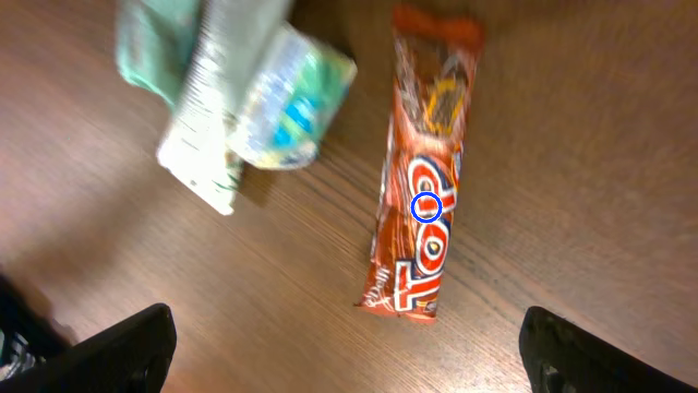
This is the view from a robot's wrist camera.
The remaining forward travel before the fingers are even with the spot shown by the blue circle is one hundred three millimetres.
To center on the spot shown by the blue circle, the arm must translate right.
